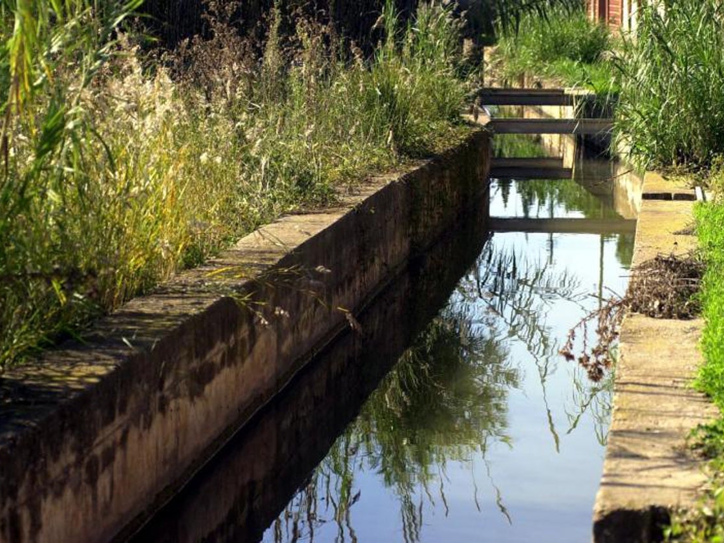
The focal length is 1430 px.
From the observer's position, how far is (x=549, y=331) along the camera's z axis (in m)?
9.77

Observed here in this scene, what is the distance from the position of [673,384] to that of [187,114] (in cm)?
457

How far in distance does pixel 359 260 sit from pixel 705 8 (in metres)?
4.66

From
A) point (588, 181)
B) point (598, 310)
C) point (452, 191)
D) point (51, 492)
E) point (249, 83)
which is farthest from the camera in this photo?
point (588, 181)

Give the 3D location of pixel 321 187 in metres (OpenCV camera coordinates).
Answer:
(-0.28, -0.58, 9.77)

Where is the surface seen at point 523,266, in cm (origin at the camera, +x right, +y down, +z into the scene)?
(138, -5, 1226)

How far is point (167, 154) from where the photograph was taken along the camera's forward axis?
25.5ft

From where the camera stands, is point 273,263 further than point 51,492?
Yes

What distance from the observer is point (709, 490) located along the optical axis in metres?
4.21

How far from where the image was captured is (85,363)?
5.44m

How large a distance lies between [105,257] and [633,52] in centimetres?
797

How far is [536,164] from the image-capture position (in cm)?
1983

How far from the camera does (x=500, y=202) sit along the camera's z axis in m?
16.4

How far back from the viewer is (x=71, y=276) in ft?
15.6

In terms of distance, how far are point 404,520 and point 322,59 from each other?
6786mm

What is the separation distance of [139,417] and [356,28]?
33.1 ft

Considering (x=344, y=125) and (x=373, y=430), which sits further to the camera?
(x=344, y=125)

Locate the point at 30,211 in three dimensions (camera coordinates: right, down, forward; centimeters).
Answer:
(-130, -24, 561)

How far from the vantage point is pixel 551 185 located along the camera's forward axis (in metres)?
17.9

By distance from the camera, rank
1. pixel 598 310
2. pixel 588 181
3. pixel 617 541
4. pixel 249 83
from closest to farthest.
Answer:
1. pixel 617 541
2. pixel 598 310
3. pixel 249 83
4. pixel 588 181

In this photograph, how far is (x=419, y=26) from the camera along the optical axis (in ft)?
48.2

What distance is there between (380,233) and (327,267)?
174 cm

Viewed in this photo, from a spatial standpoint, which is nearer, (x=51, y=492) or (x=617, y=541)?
(x=617, y=541)
